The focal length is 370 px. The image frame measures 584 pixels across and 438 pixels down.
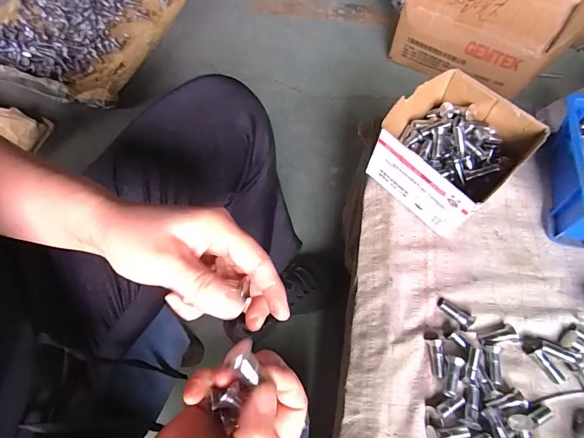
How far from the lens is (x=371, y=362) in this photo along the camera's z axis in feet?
1.200

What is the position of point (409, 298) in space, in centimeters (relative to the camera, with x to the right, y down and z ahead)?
(12.7, 8.6, 39.6)

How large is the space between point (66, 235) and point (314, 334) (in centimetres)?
50.6

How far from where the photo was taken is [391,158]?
0.413 m

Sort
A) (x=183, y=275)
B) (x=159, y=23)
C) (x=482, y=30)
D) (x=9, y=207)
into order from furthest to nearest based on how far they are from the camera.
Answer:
(x=159, y=23) > (x=482, y=30) > (x=9, y=207) > (x=183, y=275)

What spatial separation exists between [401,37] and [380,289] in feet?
2.695

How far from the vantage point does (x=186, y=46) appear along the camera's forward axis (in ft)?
3.391

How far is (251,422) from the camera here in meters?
0.198

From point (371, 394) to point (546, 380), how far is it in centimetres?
17.6

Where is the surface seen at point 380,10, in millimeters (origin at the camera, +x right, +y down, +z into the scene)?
(284, -672, 1181)

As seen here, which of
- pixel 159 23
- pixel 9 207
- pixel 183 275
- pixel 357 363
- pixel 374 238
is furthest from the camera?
pixel 159 23

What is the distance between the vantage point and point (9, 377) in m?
0.275

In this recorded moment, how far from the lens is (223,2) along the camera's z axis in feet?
3.790

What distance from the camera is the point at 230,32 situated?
1.078m

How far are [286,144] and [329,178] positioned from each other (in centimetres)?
14.1

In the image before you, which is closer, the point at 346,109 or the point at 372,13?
the point at 346,109

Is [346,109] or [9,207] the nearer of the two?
[9,207]

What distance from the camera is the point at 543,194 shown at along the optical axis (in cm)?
46.5

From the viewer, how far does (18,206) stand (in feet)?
0.812

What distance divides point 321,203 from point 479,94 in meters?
0.416

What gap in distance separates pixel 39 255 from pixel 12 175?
16.1 centimetres

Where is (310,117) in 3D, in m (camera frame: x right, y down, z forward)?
(0.048, -0.263, 0.947)

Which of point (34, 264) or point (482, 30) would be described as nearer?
point (34, 264)
